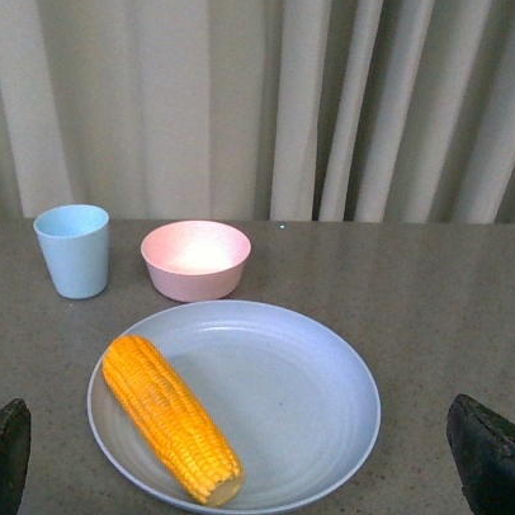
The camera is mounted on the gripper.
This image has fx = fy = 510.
Prompt: If I want the fingers aimed exactly at the corn @ (176, 425), how do I shift them without going forward? Give it in cm. Answer in a sentence.
Response: The end effector points straight at the corn @ (176, 425) after shifting 2.1 cm to the left and 17.4 cm down.

Prompt: What is the projected distance from the fingertips to the corn @ (176, 425) along the approach direction? Give it in cm. Answer in a sentence.
Response: The gripper's remaining advance to be level with the corn @ (176, 425) is 17.5 cm.

Prompt: Given the gripper's current pointing direction, how far ahead of the fingertips is the plate @ (287, 390)? Give it in cm. Answer in a sentence.
Response: To be level with the plate @ (287, 390), the gripper must still advance 25.5 cm.

Prompt: quick check: the plate @ (287, 390) left or right of the tool tip
Answer in a sentence.
Response: For alignment with the plate @ (287, 390), the direction of travel is right.

